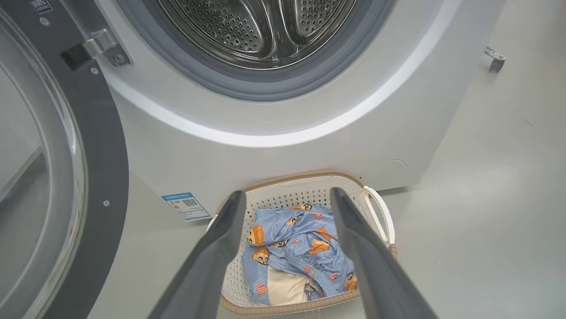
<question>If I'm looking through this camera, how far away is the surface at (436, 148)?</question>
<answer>~431mm</answer>
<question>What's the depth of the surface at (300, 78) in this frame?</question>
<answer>~335mm</answer>
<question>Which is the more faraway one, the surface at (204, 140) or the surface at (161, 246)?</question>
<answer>The surface at (161, 246)</answer>
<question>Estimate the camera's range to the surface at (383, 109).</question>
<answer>~355mm</answer>
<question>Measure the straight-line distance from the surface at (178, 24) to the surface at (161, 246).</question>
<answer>~496mm</answer>
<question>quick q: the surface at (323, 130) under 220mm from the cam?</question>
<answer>No</answer>
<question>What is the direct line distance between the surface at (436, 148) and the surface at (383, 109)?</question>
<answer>~172mm</answer>
